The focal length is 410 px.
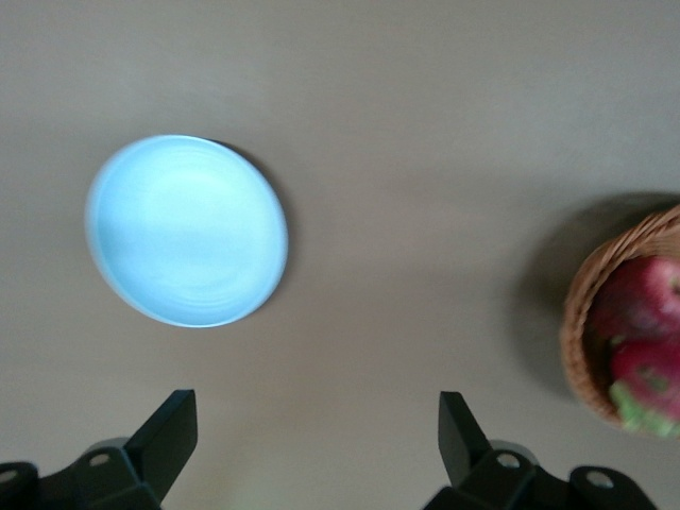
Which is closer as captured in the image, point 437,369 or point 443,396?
point 443,396

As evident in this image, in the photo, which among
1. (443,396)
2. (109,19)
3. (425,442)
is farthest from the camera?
(425,442)

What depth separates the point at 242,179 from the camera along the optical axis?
1.343ft

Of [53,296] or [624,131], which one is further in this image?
[53,296]

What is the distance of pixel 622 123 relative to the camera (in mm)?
392

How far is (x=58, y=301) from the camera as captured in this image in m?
0.47

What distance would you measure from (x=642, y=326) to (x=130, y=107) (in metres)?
0.51

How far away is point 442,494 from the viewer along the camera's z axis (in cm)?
8.6

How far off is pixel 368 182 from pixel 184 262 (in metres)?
0.21

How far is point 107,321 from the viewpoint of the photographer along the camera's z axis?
0.47m

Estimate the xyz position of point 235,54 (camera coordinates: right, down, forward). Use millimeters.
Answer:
(-102, -194, 387)

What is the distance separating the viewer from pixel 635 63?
0.38m

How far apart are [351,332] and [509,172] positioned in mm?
237

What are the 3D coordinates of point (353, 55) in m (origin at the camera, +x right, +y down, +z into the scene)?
(0.009, -0.191, 0.384)

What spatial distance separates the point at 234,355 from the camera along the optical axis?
479mm

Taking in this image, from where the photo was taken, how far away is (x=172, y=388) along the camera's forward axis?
0.49m

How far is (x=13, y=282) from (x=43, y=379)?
12.7cm

